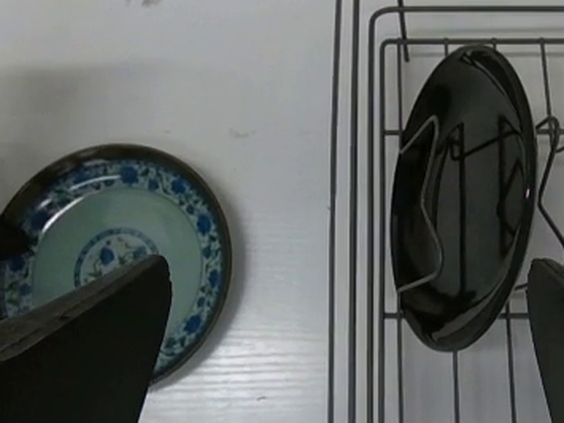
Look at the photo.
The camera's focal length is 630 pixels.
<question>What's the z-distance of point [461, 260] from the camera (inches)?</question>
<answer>about 11.1 inches</answer>
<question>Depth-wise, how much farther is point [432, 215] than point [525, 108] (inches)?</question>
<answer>about 2.8 inches</answer>
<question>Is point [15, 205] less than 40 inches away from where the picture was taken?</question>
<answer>yep</answer>
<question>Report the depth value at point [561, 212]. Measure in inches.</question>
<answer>about 14.3 inches</answer>
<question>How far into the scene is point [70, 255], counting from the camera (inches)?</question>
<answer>about 16.0 inches</answer>
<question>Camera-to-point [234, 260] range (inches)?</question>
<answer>about 15.4 inches</answer>
